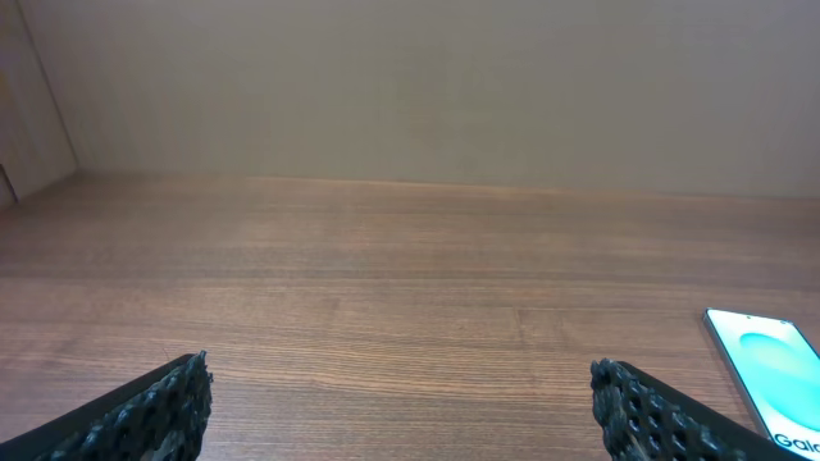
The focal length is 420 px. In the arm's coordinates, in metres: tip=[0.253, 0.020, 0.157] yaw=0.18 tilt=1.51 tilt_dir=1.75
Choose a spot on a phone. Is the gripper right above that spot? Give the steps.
Phone: at (770, 356)
Spot straight below the gripper: below the picture
Gap right in the picture ≈ 0.291 m
Gap up in the picture ≈ 0.170 m
Picture right, in the arm's axes = (cos(yaw), sin(yaw)) = (cos(0.18), sin(0.18)) = (0.984, 0.179)
Picture up, in the arm's axes = (-sin(yaw), cos(yaw)) = (-0.179, 0.984)
Move = gap right × picture right + gap up × picture up = 0.291 × (0.984, 0.179) + 0.170 × (-0.179, 0.984) = (0.256, 0.219) m
Goal = tip + move = (0.253, 0.020) + (0.256, 0.219) = (0.509, 0.239) m
Distance to move = √(0.256² + 0.219²) = 0.337 m
Lined up (within 0.02 m)? 0.337 ≥ 0.02, so no
